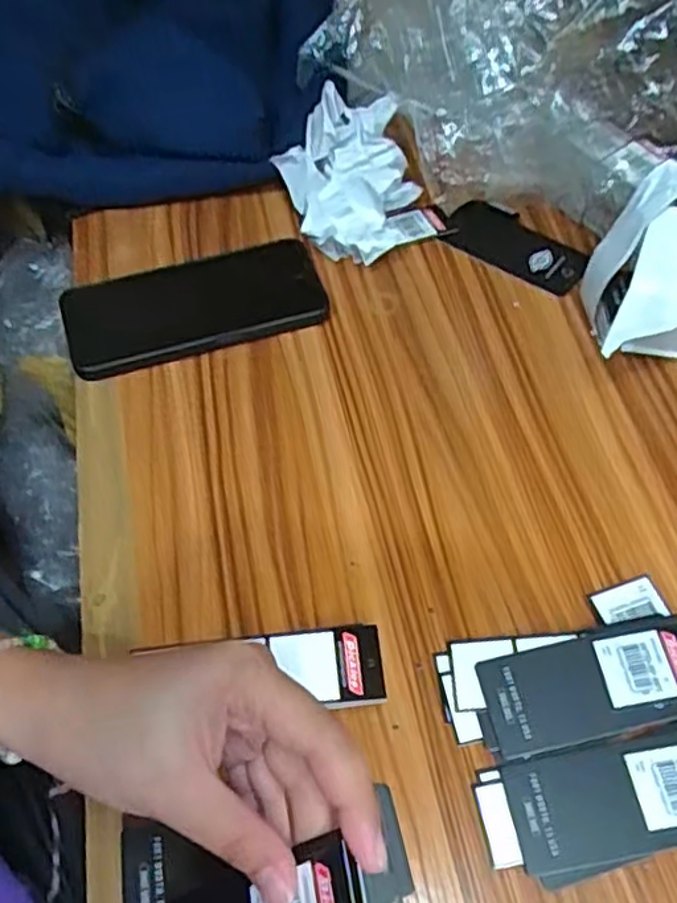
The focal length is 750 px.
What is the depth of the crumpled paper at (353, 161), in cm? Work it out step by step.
Edge pixels: (326, 81), (394, 249)
Physical size ≈ 13.0 cm
Apparent size = √((394 − 326)² + (249 − 81)²) = 181 px
Depth = focal length × physical size / apparent size = 750 × 13.0 / 181 = 53.9 cm
